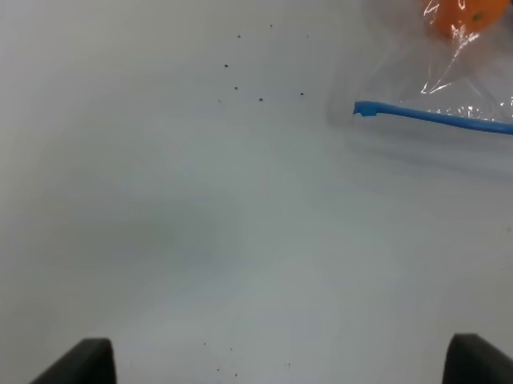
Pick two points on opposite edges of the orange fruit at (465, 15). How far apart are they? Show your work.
Real size ≈ 6.6 cm
Opposite edges: (424, 15), (501, 15)
Apparent size = 501 − 424 = 77 px
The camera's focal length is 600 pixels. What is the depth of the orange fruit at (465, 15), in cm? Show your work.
Depth = focal length × real size / apparent size = 600 × 6.6 / 77 = 51.4 cm
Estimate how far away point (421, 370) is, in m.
0.369
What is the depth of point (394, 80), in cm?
49.9
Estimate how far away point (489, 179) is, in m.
0.444
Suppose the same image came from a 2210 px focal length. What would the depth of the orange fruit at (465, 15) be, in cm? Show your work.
Depth = focal length × real size / apparent size = 2210 × 6.6 / 77 = 189.4 cm
